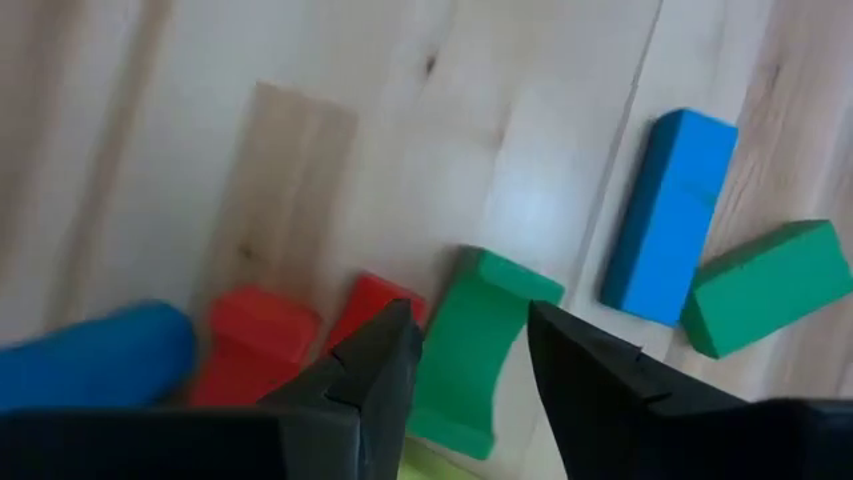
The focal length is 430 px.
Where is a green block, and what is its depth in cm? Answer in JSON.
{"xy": [763, 286], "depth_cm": 15.4}
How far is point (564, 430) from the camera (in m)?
0.08
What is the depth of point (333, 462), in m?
0.05
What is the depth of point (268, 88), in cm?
14.9
